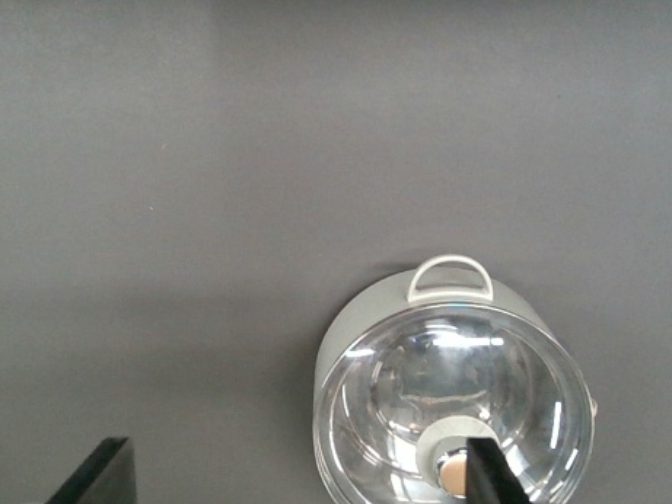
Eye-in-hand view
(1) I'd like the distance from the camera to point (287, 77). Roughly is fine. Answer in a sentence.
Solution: Measured from the camera, point (287, 77) is 55 centimeters away.
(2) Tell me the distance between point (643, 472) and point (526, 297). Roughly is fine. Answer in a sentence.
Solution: distance from point (643, 472) to point (526, 297) is roughly 25 centimeters
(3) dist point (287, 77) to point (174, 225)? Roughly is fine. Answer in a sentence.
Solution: As the crow flies, point (287, 77) to point (174, 225) is 19 centimeters.
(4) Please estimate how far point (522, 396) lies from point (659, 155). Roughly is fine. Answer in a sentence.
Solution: Measured point to point, point (522, 396) and point (659, 155) are 28 centimeters apart.
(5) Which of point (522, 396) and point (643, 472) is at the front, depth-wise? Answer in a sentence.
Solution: When point (522, 396) and point (643, 472) are compared by distance to the camera, the closer is point (522, 396).
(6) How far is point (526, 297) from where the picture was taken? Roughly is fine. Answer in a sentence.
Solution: Point (526, 297) has a depth from the camera of 60 centimeters.
